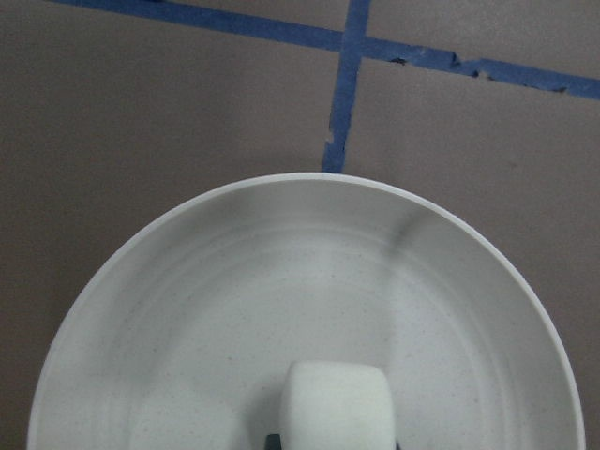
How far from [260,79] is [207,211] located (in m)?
0.070

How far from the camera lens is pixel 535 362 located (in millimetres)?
170

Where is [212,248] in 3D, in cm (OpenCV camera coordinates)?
(-3.6, 0.9, 17.6)

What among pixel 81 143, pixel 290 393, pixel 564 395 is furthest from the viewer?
pixel 81 143

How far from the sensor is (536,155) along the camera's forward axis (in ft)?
0.646

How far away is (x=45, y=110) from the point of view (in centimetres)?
19.1

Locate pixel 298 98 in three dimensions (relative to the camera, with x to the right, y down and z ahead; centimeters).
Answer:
(-0.1, -5.8, 19.6)

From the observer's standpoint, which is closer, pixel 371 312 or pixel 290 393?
pixel 290 393

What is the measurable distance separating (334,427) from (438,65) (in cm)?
16.0

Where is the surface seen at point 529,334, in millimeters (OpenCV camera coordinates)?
(89, 41, 169)

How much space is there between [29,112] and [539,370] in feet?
0.782

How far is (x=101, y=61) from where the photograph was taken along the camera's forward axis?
0.194 meters

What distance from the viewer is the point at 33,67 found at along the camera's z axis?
193mm

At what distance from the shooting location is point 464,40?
0.659 feet

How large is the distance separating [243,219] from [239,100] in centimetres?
5.8

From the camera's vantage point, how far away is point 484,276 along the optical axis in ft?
0.566

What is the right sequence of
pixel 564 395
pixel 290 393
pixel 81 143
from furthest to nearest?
pixel 81 143 → pixel 564 395 → pixel 290 393

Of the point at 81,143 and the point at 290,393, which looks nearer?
the point at 290,393

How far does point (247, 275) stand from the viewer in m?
0.182

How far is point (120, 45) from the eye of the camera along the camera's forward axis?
0.195m

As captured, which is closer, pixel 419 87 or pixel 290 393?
pixel 290 393

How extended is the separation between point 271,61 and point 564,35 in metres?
0.138

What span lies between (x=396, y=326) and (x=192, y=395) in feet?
0.291
